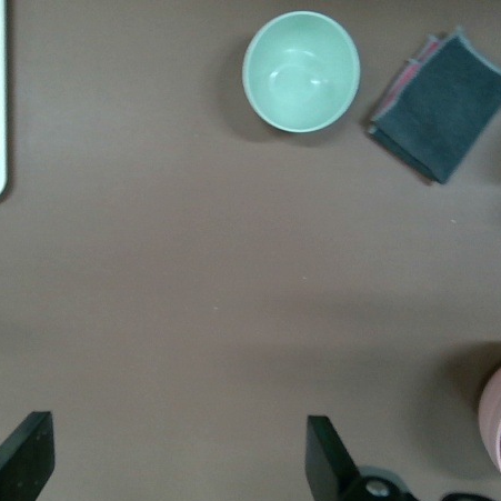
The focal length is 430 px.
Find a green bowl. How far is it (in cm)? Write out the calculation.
Pixel: (301, 61)
Edges: (242, 71), (359, 71)
Apparent size = 359 − 242 = 117 px
Real size ≈ 12.2 cm
Depth = focal length × real size ÷ apparent size = 430 × 12.2 ÷ 117 = 44.8 cm
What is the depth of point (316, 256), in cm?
53.3
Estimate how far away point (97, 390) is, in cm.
56.4
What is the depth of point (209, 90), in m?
0.50
